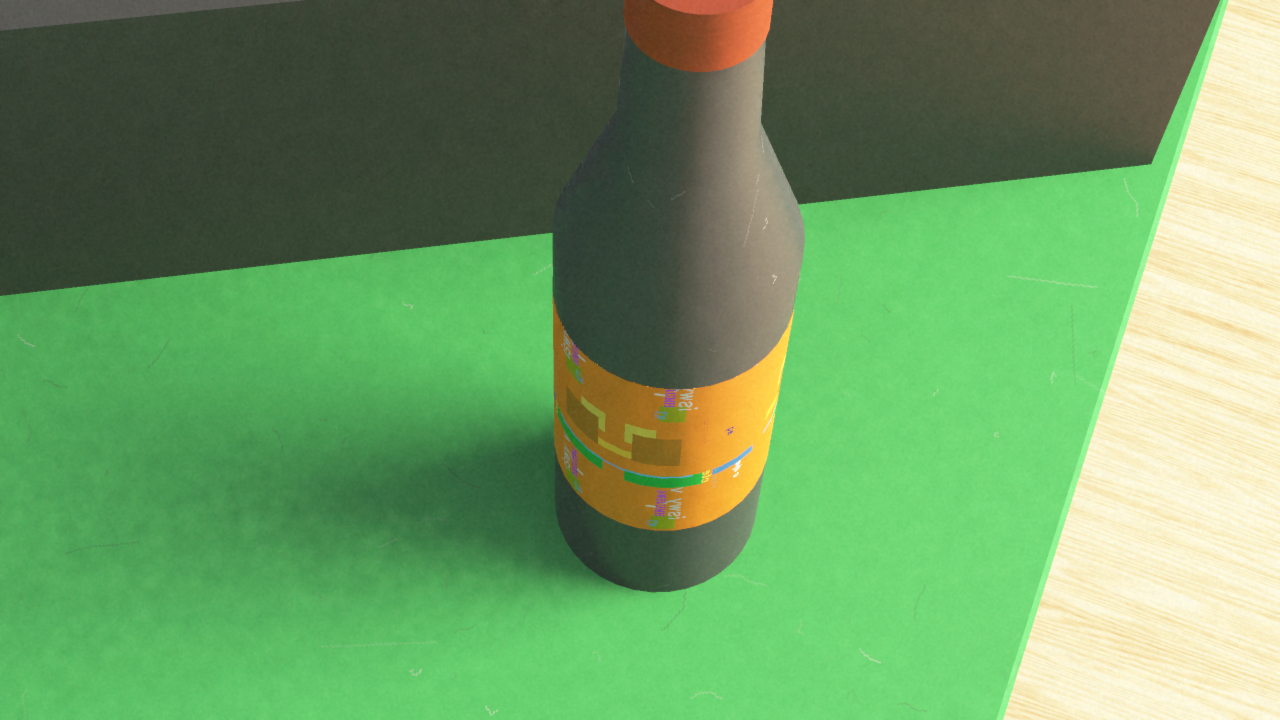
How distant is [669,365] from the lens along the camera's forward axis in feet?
1.50

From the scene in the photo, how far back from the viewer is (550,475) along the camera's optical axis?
58.2cm

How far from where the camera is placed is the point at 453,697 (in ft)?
1.79

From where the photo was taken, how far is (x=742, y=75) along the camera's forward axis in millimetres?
396

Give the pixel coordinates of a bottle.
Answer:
[673, 302]

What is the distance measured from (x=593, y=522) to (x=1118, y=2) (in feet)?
0.72

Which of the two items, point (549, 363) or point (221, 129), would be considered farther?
point (549, 363)

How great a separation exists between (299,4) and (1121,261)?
27.7cm

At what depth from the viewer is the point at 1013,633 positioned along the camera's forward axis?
56.0 centimetres

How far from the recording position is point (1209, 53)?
67.9 centimetres

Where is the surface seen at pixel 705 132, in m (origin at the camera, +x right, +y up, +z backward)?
(0.014, 0.047, -0.405)

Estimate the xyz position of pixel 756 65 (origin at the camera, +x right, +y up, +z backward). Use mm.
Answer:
(24, 60, -398)

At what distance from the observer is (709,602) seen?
22.13 inches

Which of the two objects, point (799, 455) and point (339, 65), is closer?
point (339, 65)

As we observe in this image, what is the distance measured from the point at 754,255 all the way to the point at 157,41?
0.19m

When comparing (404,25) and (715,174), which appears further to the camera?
(404,25)

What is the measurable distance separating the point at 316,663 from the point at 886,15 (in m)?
0.25

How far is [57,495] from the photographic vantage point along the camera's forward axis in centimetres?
57.3
